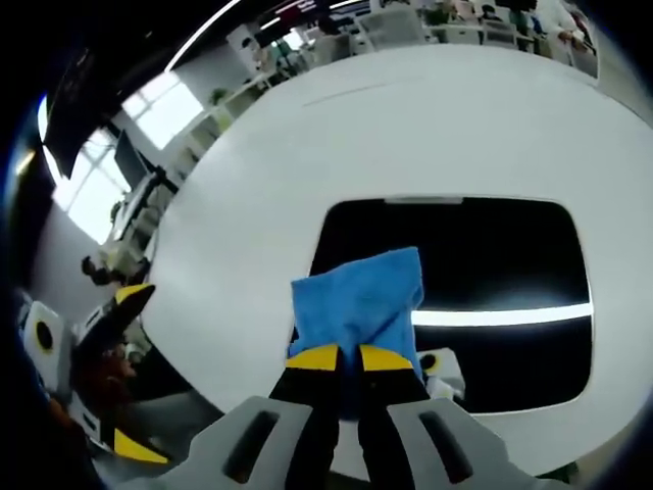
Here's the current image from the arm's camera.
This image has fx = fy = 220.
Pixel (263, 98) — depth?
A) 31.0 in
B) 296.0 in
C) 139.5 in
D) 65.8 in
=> A
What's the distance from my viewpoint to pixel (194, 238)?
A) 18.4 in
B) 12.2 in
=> B
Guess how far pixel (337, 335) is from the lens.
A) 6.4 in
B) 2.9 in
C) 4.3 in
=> C
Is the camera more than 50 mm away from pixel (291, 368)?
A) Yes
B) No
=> A
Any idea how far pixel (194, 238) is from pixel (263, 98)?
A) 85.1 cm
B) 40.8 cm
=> A
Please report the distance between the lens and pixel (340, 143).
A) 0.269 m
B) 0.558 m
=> A
